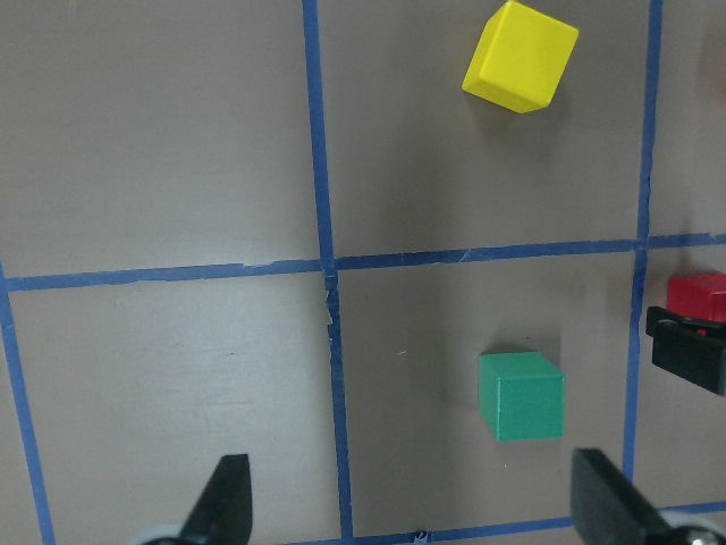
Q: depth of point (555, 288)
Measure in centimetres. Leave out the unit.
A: 40.8
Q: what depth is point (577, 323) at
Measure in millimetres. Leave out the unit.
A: 415
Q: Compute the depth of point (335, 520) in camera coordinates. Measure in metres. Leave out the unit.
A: 0.436
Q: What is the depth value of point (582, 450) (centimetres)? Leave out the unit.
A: 14.1
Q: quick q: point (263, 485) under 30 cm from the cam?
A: No
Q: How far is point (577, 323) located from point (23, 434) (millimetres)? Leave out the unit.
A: 440
